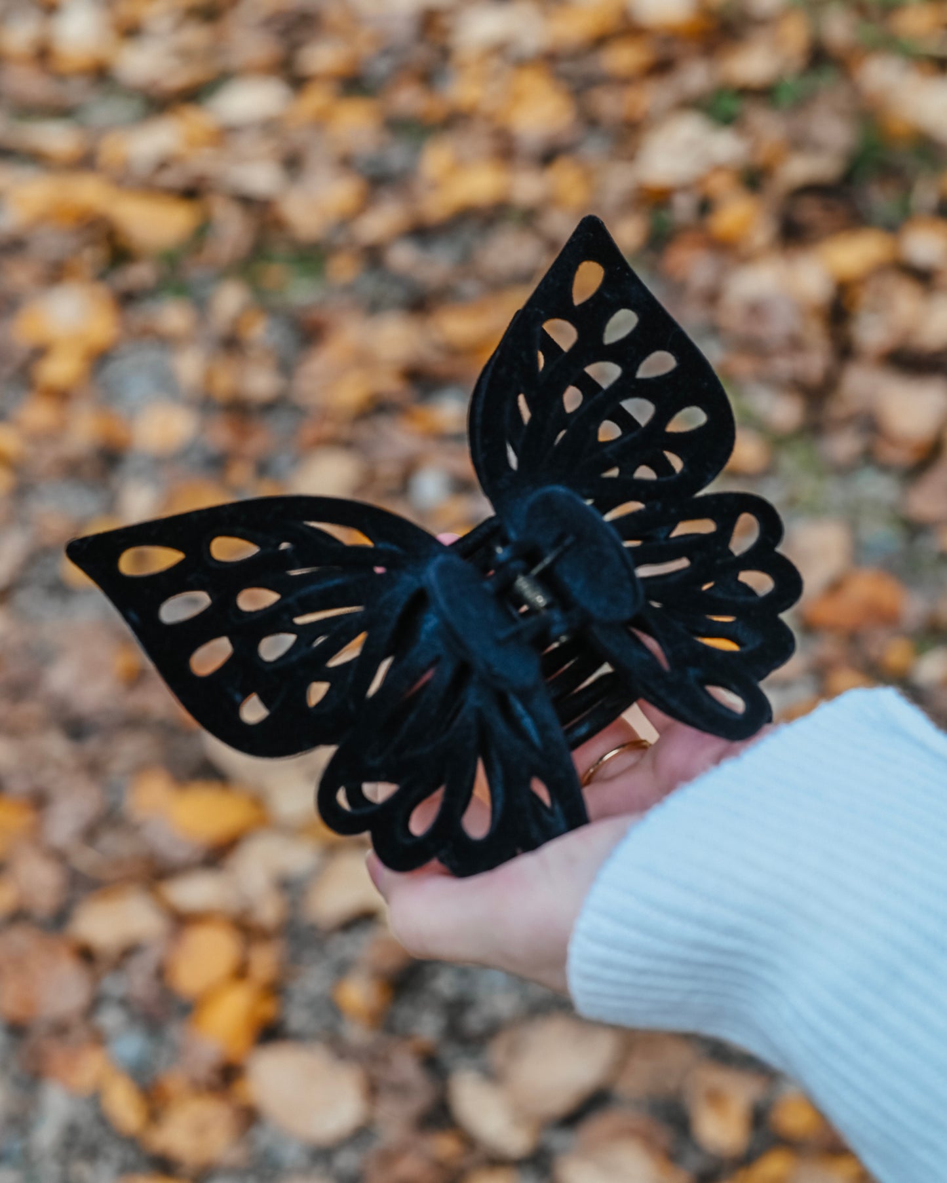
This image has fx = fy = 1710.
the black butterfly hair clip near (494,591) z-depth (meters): 0.338
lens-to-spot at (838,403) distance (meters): 0.479
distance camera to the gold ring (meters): 0.387
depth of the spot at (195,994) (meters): 0.408
